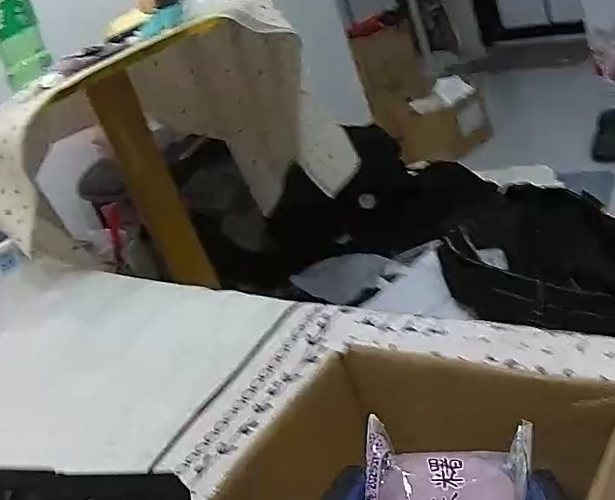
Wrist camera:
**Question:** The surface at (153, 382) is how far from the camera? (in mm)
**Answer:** Close to 569 millimetres.

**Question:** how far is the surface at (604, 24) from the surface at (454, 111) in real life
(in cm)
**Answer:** ~88.3 centimetres

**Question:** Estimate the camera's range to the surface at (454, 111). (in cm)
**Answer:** Roughly 188.7 centimetres.

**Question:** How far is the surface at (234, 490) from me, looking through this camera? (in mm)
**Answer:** Depth: 275 millimetres.

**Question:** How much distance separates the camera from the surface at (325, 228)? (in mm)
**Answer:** 1506 millimetres.

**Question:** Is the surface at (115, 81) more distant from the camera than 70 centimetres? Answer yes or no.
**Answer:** yes

